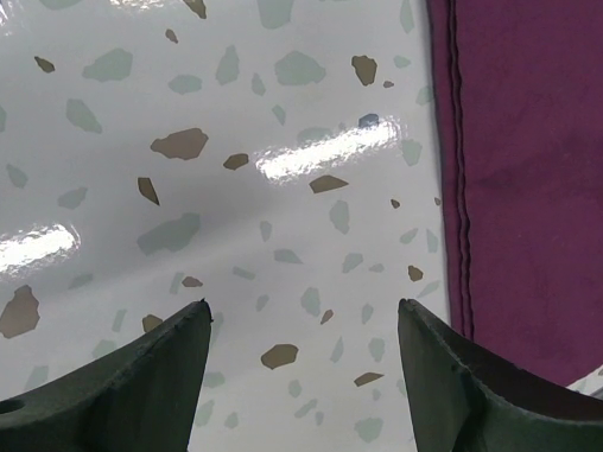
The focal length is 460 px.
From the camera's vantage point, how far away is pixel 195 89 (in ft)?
0.577

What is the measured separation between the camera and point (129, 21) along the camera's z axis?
0.162m

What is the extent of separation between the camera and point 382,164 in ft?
0.705

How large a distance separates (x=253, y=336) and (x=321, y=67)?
12.6 centimetres

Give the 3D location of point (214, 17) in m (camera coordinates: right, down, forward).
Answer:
(-0.032, -0.076, 0.170)

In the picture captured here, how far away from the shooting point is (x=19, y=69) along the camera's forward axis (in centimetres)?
15.6

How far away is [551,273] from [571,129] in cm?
9.0

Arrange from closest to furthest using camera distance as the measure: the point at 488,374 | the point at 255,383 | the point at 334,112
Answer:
the point at 488,374 → the point at 334,112 → the point at 255,383

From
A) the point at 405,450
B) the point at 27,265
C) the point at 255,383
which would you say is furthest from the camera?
the point at 405,450

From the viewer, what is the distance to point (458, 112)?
21.2cm

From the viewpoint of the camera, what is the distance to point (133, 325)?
0.199 metres

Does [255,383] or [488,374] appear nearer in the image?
[488,374]

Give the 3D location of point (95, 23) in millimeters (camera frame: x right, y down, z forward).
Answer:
(-69, -68, 158)

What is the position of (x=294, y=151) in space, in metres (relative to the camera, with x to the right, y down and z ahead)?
(-0.003, -0.032, 0.198)

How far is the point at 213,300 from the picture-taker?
0.209 m

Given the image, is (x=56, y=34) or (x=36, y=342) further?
(x=36, y=342)

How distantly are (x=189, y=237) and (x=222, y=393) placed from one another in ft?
0.274

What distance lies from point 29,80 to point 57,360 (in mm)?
109

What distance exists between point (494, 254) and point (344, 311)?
0.303ft

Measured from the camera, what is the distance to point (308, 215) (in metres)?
0.210

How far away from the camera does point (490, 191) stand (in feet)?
0.766

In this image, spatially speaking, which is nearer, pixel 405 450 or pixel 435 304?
pixel 435 304

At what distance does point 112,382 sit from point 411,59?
17.5cm
